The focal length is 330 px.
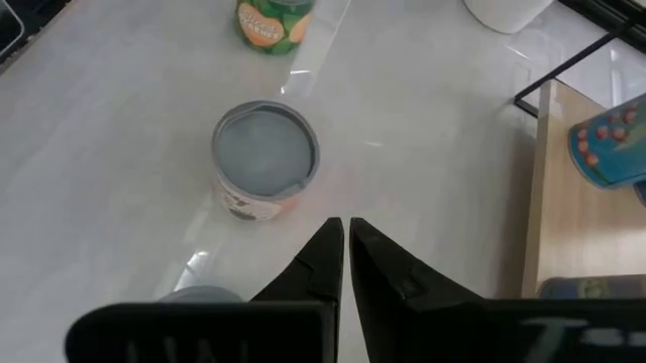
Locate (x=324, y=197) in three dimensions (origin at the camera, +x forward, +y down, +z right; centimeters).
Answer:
(25.7, 1.2, 0.4)

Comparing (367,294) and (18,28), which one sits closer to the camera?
(367,294)

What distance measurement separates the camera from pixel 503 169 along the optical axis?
0.32m

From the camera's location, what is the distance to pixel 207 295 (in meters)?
0.21

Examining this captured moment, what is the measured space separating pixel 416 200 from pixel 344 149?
75 millimetres

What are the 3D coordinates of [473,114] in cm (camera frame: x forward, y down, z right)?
(33.6, -6.9, 15.9)

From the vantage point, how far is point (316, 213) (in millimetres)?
251

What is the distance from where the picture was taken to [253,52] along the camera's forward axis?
0.927 feet

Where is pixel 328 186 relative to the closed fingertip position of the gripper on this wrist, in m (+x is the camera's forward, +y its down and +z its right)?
(0.153, -0.015, -0.004)

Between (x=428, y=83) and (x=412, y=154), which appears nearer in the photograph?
(x=412, y=154)

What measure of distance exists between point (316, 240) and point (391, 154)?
216 mm

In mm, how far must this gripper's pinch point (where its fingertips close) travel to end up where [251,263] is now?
135

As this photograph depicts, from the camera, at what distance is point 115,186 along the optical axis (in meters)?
0.22

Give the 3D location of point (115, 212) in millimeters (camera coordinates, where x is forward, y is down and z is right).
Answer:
(211, 20, -132)

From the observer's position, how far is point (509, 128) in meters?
0.34

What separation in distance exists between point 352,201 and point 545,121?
7.80 inches

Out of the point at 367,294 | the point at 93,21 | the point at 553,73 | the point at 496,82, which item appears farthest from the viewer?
the point at 496,82

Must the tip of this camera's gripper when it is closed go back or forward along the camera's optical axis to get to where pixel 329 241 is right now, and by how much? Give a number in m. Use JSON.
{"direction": "back", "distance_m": 0.024}

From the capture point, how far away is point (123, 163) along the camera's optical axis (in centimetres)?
22.2

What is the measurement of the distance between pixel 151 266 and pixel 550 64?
1.591 ft

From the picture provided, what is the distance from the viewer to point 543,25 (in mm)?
429

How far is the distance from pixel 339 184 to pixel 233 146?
0.10 m

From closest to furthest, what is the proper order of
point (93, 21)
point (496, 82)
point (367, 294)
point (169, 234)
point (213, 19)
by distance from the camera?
1. point (367, 294)
2. point (169, 234)
3. point (93, 21)
4. point (213, 19)
5. point (496, 82)

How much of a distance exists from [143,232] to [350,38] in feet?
0.82

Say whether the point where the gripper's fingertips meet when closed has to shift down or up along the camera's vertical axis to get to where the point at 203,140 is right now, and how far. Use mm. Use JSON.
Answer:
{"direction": "up", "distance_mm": 49}

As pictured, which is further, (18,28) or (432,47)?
(432,47)

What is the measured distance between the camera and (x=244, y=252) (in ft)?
0.74
